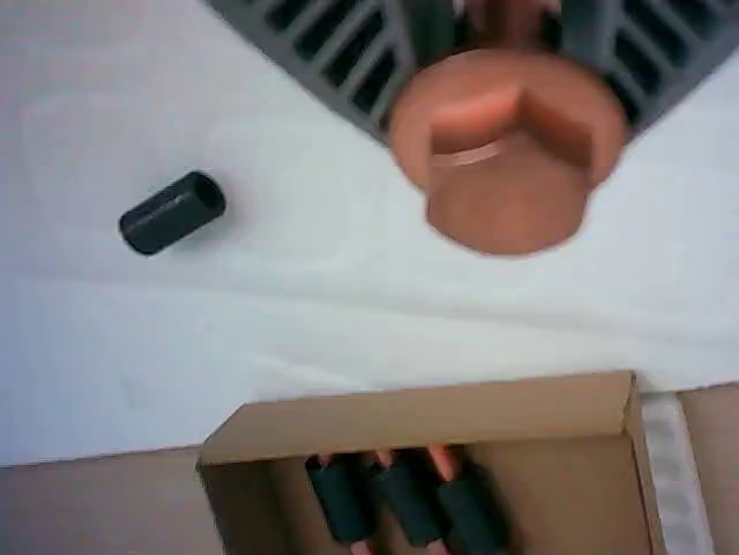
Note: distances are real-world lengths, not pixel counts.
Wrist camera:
the spot at pixel (x=609, y=311) distance from the spot at pixel (x=76, y=420)	30.9 cm
measured depth of the spot at pixel (x=609, y=311)	26.3 cm
lens-to-spot at pixel (x=76, y=420) distance	31.6 cm
dist the spot at pixel (x=96, y=27) to the spot at pixel (x=82, y=298)	16.3 cm
straight-line distance the spot at pixel (x=91, y=359) to the spot at pixel (x=91, y=251)	6.7 cm
the spot at pixel (x=82, y=298) depth value	32.9 cm
distance from camera to the spot at pixel (x=91, y=359)	32.7 cm
the spot at pixel (x=96, y=27) distance from lens	30.7 cm
